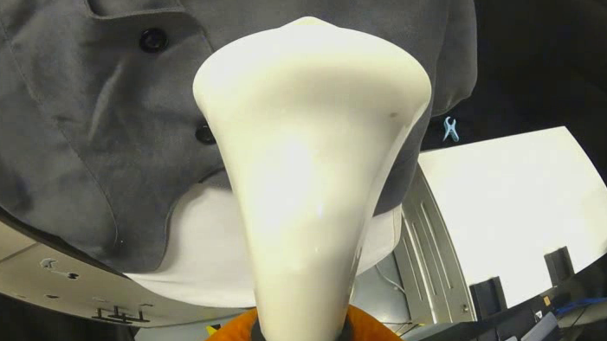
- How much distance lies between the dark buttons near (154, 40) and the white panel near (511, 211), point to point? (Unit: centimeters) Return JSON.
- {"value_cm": 62.3}
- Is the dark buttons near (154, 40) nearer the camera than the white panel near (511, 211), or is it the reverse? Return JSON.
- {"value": "dark buttons"}
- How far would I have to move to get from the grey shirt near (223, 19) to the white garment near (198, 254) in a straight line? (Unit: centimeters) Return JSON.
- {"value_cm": 23.3}
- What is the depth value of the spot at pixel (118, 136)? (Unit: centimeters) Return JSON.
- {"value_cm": 14.6}
